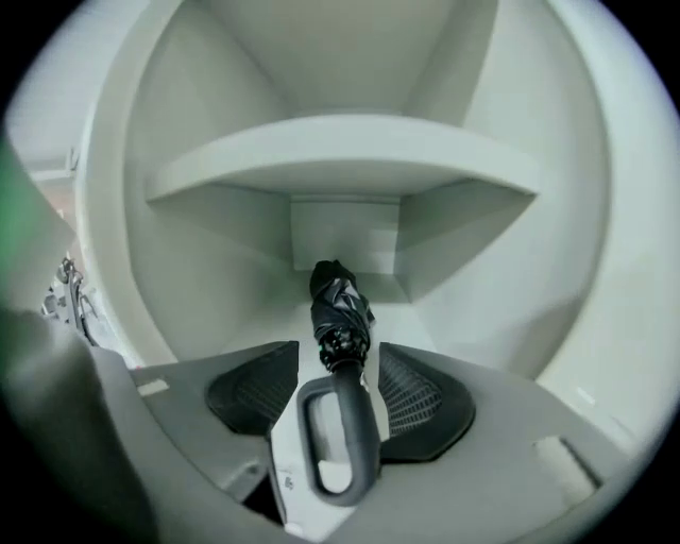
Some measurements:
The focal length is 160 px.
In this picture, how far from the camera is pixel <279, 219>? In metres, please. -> About 0.343 metres.
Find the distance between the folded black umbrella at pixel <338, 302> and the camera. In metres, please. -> About 0.145 metres.
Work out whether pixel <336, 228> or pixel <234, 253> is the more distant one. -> Pixel <336, 228>.
